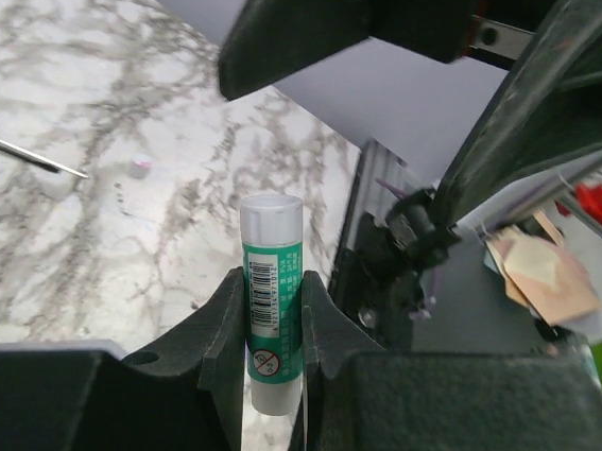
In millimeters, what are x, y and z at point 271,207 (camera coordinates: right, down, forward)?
(-9, -5, 122)

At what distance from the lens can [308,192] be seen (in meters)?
0.622

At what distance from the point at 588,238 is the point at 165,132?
99.69 inches

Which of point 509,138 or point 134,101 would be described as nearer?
point 509,138

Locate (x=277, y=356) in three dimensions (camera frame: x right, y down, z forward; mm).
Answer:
(-4, 24, 75)

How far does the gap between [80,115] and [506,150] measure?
49.1 cm

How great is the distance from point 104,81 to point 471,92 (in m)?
0.568

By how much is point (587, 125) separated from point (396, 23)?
0.250 feet

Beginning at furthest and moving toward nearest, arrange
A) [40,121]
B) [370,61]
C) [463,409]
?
[370,61]
[40,121]
[463,409]

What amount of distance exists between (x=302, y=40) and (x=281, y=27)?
0.012m

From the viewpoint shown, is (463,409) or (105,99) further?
(105,99)

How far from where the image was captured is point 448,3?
14.3 centimetres

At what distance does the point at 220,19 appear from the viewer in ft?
2.289

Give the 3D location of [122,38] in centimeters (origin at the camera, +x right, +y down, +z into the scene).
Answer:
(-25.2, -26.4, 58.2)

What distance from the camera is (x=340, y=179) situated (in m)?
0.687

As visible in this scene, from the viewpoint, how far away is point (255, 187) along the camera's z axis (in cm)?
56.3

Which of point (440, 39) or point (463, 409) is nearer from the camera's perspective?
point (463, 409)

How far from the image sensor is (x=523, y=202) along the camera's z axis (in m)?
0.780

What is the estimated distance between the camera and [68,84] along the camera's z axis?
0.484 meters

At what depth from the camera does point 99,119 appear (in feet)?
1.577

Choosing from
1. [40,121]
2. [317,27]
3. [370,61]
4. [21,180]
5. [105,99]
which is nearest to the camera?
[317,27]

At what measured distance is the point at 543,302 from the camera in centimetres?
74.3

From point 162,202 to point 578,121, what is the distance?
1.371 ft
